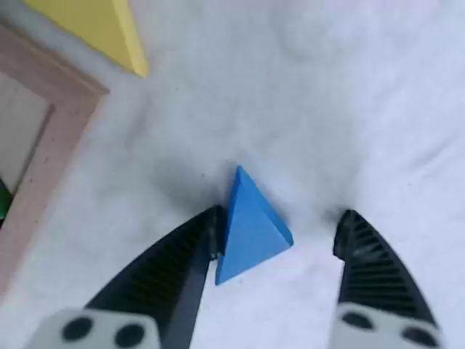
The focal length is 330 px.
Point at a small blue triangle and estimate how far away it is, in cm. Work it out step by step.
Pixel: (251, 226)
Edge pixels: (226, 225), (292, 236)
Size in pixels = √((292 - 226)² + (236 - 225)²) = 67 px
Physical size ≈ 2.4 cm
Depth = focal length × physical size / size in pixels = 330 × 2.4 / 67 = 11.8 cm
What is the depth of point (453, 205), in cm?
11.5
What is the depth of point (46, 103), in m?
0.100
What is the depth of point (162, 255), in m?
0.097
